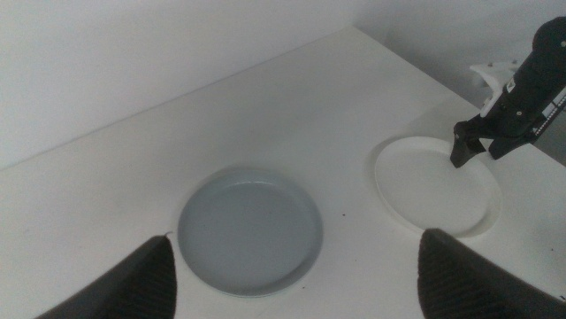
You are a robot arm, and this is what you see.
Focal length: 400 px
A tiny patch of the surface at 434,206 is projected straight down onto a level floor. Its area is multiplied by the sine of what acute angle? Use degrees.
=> 89 deg.
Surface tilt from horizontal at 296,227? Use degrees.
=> 6 deg.
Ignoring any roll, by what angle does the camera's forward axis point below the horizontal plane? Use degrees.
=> 49 deg.
